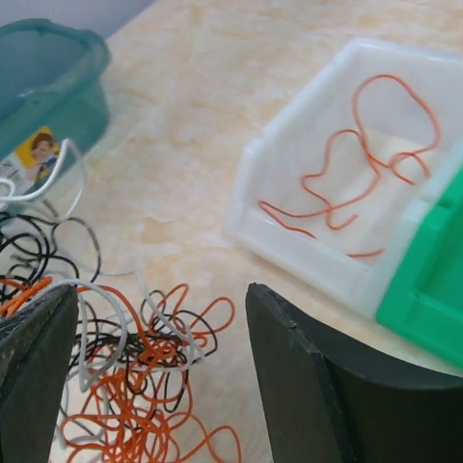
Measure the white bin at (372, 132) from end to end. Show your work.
Actual size ≈ 18.5 cm
Opposite edges: (285, 269), (426, 50)
Apparent size = sqrt((426 - 285)^2 + (269 - 50)^2) = 260 px
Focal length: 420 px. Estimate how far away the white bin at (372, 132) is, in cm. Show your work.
Distance = focal length * actual size / apparent size = 420 * 18.5 / 260 = 29.9 cm
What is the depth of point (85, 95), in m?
0.423
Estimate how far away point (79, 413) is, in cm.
29.5
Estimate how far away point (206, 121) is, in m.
0.441
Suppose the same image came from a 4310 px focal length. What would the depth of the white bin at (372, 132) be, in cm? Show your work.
Distance = focal length * actual size / apparent size = 4310 * 18.5 / 260 = 306.7 cm
